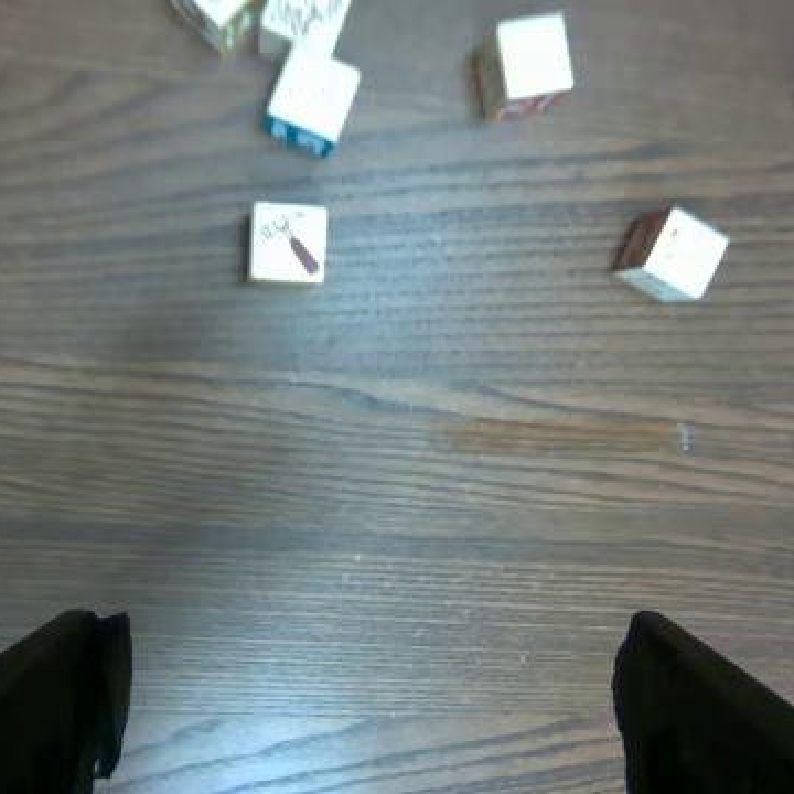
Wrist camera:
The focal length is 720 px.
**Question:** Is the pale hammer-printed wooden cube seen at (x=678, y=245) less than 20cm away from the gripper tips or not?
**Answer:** Nope

